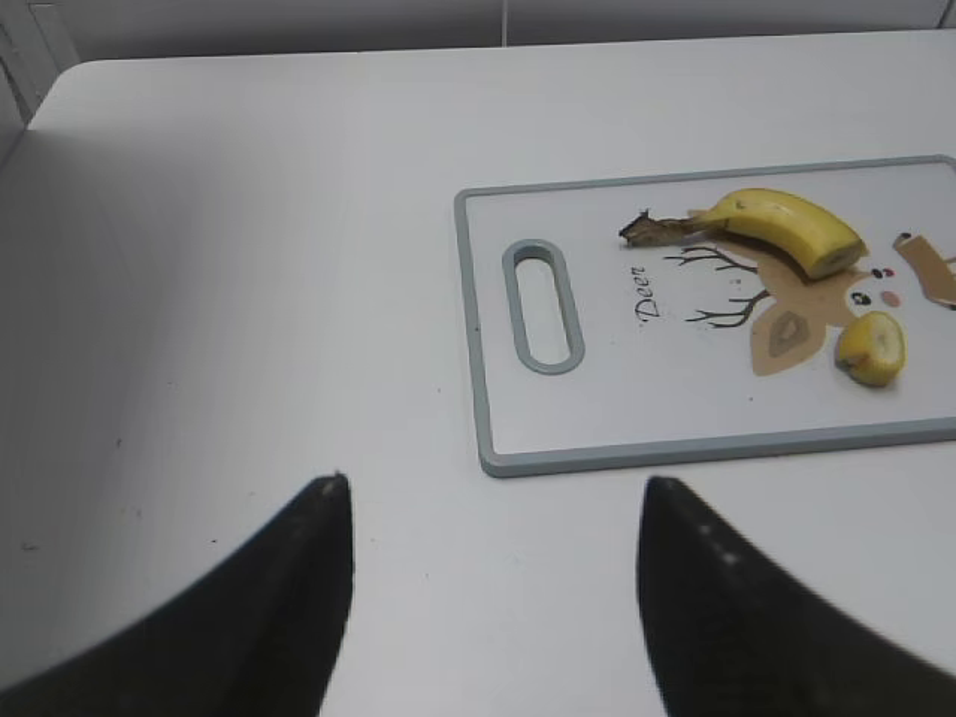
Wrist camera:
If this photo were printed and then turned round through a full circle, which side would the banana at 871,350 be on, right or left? Right
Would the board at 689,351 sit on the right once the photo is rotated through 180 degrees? No
